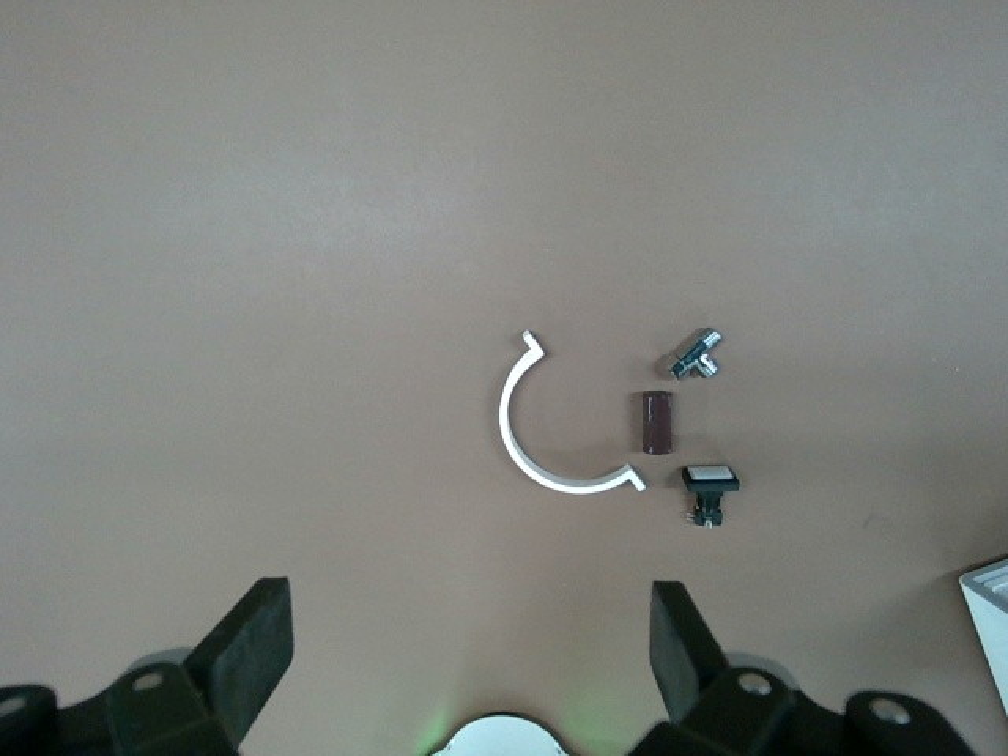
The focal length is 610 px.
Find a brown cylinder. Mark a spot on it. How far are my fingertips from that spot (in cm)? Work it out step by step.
Where the fingertips would meet: pixel (470, 615), depth ≈ 16.4 cm
Brown cylinder: pixel (655, 400), depth ≈ 60.3 cm
Ahead = object depth − fingertip depth = 60.3 − 16.4 = 43.9 cm
Right of the fingertips ≈ 15.5 cm
Down from the fingertips ≈ -4.6 cm
Total distance = √(ahead² + right² + down²) = √(43.9² + 15.5² + (-4.6)²) = 46.8 cm
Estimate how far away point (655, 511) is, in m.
0.647
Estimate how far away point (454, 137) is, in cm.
59.1
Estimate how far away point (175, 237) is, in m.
0.620
